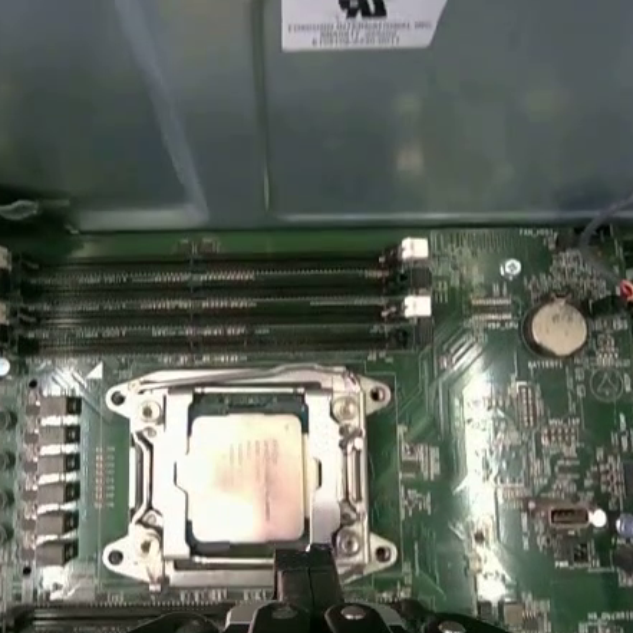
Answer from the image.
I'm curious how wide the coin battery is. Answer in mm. 23 millimeters
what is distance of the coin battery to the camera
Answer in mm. 204 millimeters
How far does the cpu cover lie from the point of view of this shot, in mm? 198 millimeters
